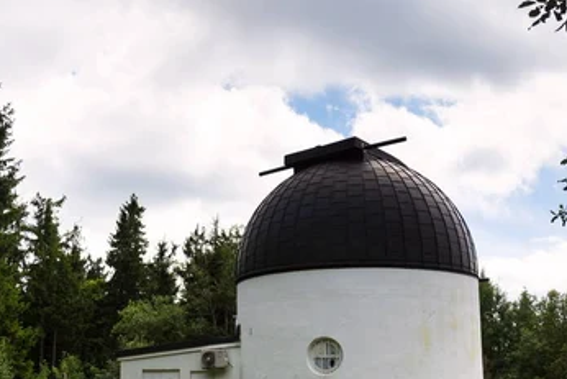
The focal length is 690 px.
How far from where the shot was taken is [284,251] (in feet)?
61.1

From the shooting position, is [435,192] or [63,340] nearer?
[435,192]

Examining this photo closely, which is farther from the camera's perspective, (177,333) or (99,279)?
(99,279)

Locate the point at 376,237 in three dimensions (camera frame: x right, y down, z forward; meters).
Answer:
(2.43, 1.27, 18.07)

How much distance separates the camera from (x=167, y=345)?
810 inches

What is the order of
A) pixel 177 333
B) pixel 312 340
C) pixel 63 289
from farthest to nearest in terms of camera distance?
1. pixel 63 289
2. pixel 177 333
3. pixel 312 340

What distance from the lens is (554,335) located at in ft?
120

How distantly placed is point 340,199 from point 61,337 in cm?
2935

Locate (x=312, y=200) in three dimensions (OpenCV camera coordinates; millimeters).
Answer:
(789, 334, 19062)

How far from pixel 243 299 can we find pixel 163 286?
27468 millimetres

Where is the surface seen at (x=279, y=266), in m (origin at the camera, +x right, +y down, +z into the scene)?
(-0.12, 2.11, 18.56)

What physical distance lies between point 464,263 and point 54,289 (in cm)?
2952

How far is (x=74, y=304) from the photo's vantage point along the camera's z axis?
137ft

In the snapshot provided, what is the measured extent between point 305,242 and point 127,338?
19084 millimetres

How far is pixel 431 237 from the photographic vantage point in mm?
18478

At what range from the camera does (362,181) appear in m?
19.3

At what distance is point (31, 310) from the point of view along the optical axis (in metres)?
40.3

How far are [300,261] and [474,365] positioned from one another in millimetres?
5521

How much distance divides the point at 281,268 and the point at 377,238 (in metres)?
2.71

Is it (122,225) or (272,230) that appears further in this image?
(122,225)

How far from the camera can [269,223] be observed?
19505 mm

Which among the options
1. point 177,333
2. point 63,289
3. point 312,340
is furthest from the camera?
point 63,289

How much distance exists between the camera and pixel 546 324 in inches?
1479
